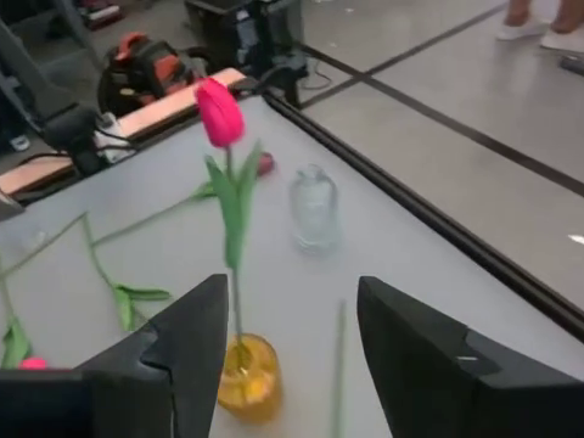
If x were measured leftward from the right edge, which of the long green leaf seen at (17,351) and the image centre would have the higher x, the centre or the object?
The object

After rotating this photo by 360 degrees, is the pink bloom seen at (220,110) to the left or right of the long green leaf?
Right

If y coordinates were measured upward from the bottom edge of the photo, which of the pink bloom or the long green leaf would have the larger y?
The pink bloom

If the rule is 'grab the pink bloom unless it is farther from the camera than the long green leaf', should the pink bloom be grabbed?
Yes

